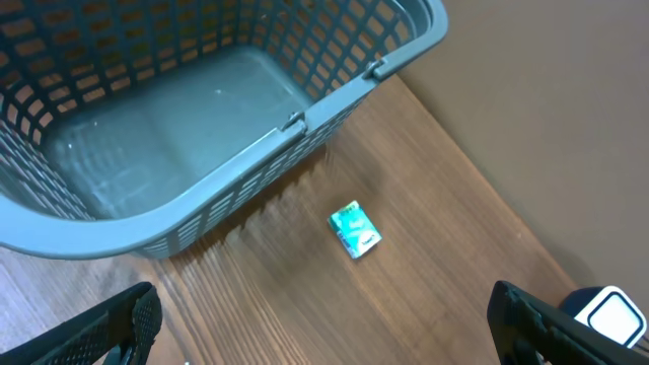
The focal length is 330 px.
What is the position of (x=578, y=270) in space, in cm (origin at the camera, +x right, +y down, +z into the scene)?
(49.4, 16.9, 63.5)

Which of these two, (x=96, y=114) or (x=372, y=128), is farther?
(x=372, y=128)

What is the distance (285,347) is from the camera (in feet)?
1.382

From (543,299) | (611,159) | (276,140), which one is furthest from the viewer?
(543,299)

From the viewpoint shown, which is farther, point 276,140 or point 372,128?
point 372,128

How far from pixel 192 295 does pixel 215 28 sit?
38.9cm

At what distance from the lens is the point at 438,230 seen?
578 mm

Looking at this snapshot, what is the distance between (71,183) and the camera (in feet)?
1.315

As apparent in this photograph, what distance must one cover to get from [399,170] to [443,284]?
0.209m

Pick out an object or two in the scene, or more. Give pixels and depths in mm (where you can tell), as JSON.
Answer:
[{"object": "grey basket", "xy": [303, 112]}, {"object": "small green box", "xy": [354, 230], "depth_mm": 493}]

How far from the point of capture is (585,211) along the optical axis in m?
0.582

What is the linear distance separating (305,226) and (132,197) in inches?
9.33

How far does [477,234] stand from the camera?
604mm

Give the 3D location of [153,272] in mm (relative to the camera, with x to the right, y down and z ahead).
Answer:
(-214, 110, 407)

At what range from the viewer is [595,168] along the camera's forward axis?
540 mm

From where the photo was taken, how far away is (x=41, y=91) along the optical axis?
372mm

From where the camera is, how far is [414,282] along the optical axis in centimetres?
52.0

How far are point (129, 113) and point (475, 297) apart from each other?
0.608 m
